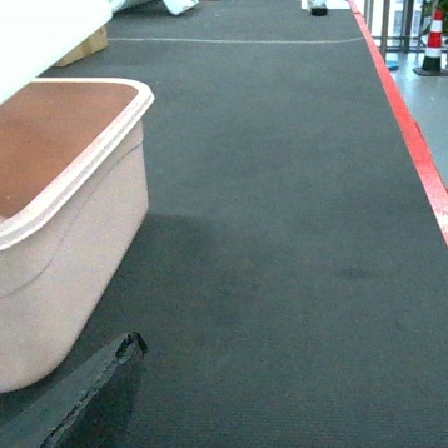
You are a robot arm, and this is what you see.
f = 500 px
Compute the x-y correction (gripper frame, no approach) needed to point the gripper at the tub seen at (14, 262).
176 millimeters left and 90 millimeters down
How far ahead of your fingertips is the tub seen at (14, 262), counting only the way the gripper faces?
166 millimeters
